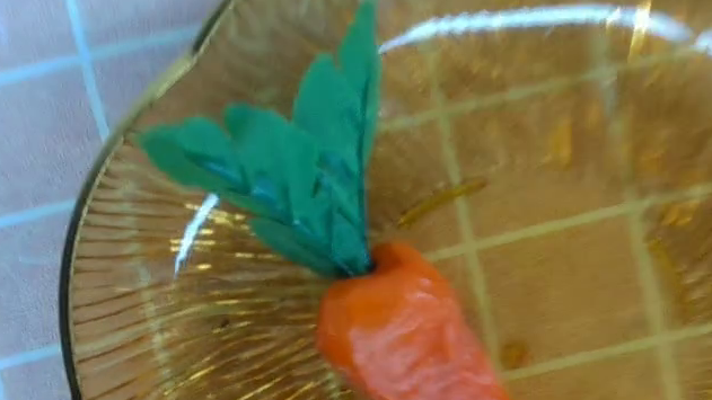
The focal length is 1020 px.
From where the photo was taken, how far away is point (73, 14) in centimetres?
29.0

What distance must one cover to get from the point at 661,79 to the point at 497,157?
0.157 feet

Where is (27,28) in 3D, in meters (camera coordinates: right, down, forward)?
(-0.092, -0.048, 0.289)

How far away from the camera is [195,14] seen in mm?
290

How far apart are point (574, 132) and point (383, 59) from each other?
0.058 meters

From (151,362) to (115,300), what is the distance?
0.073 ft

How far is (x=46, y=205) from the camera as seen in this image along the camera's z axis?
0.289 meters

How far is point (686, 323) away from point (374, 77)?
0.116m

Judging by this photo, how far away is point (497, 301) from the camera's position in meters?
0.290

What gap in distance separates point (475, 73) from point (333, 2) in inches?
1.85

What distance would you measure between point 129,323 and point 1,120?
0.234 ft

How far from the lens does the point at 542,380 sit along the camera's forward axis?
0.950 feet

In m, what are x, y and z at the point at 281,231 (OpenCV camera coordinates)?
(-0.019, 0.008, 0.258)

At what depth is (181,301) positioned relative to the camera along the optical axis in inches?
10.97

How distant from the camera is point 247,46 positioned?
0.256m

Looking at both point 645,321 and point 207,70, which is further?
point 645,321

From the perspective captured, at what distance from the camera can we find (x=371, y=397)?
25.3cm

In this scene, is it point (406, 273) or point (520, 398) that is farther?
point (520, 398)

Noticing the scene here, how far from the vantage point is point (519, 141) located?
0.288m

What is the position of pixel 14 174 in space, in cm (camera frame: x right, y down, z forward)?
(-9.7, -0.7, 28.9)

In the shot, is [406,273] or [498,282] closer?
[406,273]
